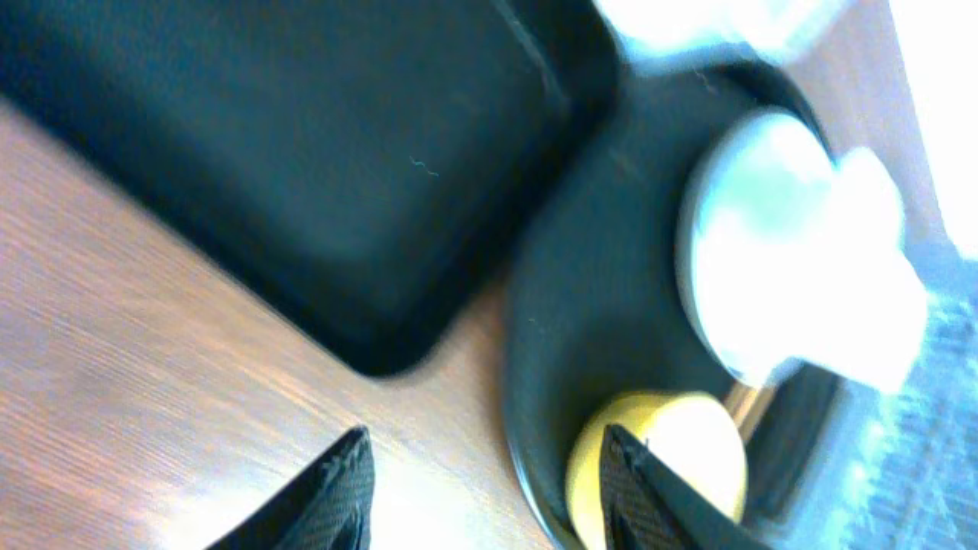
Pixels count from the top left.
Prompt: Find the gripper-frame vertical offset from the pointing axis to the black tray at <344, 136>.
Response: 0.034 m up

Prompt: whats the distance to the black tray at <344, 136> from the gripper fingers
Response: 0.153 m

